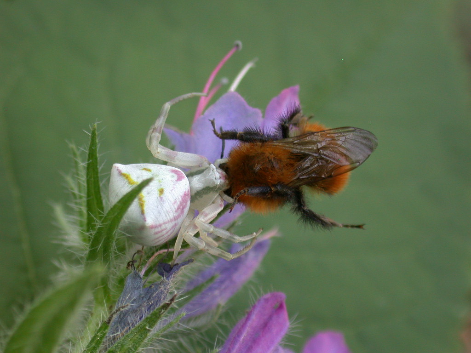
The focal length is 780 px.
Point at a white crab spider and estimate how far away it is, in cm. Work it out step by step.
Location: (175, 197)
Opposite edges: (146, 139), (227, 259)
Apparent size = √((227 - 146)² + (259 - 139)²) = 145 px
Physical size ≈ 1.3 cm
Depth = focal length · physical size / apparent size = 780 · 1.3 / 145 = 7.0 cm
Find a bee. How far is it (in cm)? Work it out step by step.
Location: (293, 165)
Opposite edges: (225, 172), (375, 148)
Apparent size = √((375 - 225)² + (172 - 148)²) = 152 px
Physical size ≈ 1.4 cm
Depth = focal length · physical size / apparent size = 780 · 1.4 / 152 = 7.2 cm
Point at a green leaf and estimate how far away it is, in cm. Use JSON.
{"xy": [93, 185], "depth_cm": 6.7}
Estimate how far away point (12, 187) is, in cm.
9.6
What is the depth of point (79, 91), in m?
0.101
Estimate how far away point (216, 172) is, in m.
0.073
